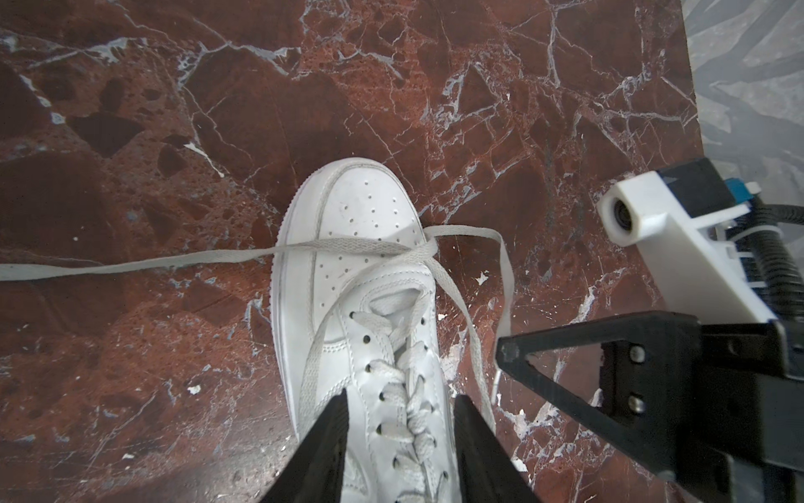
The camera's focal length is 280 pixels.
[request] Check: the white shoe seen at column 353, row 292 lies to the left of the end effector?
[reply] Yes
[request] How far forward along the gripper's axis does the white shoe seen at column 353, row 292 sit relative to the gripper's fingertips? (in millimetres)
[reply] 61 millimetres
